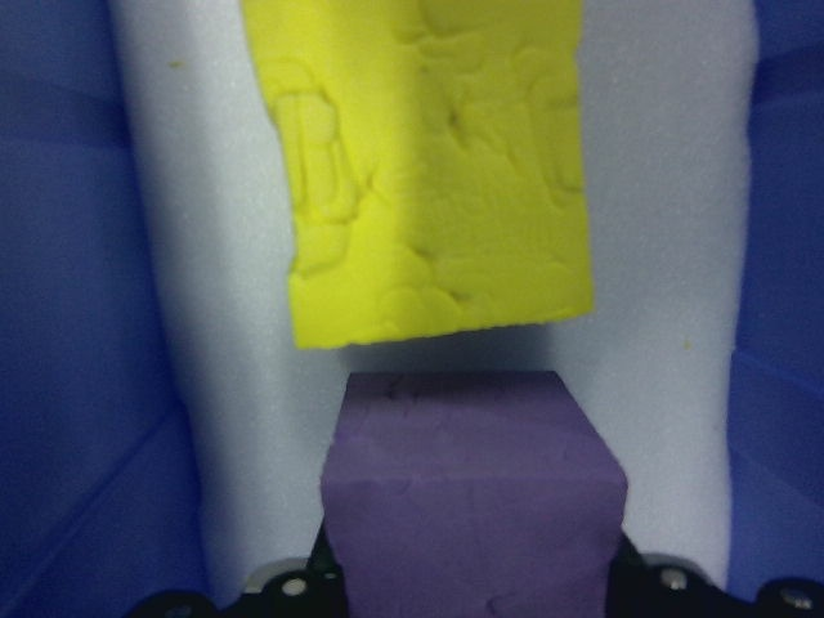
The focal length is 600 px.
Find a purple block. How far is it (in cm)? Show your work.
Location: (473, 489)
Opposite edges: (322, 495), (626, 495)
Apparent span = 626 - 322 = 304 px
True span: about 5.6 cm
Depth = focal length * true span / apparent span = 600 * 5.6 / 304 = 11.1 cm
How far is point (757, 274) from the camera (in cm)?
17.1
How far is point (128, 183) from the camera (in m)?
0.156
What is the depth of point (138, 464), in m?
0.149
